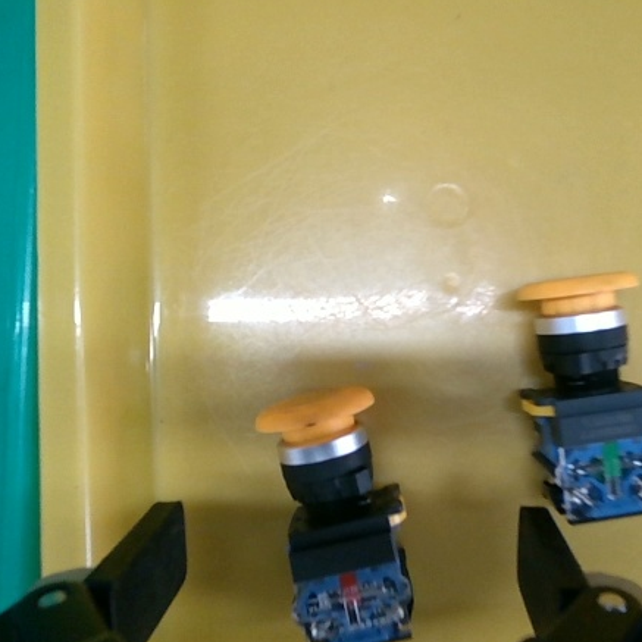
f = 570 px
Question: What is the maximum extent of the yellow-capped button @ 313,417?
Answer: Around 1.4 inches, longest side.

